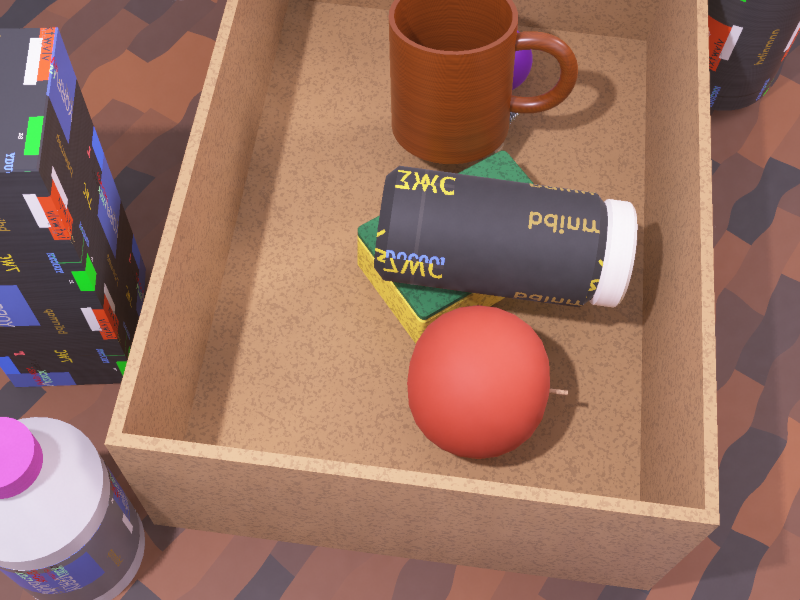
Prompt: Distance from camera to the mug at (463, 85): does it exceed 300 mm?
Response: yep

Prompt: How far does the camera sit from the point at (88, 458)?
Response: 449 mm

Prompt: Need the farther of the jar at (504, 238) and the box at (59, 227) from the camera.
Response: the jar

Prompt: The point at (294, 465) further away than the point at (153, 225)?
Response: nope

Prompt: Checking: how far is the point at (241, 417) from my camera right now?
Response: 570 mm

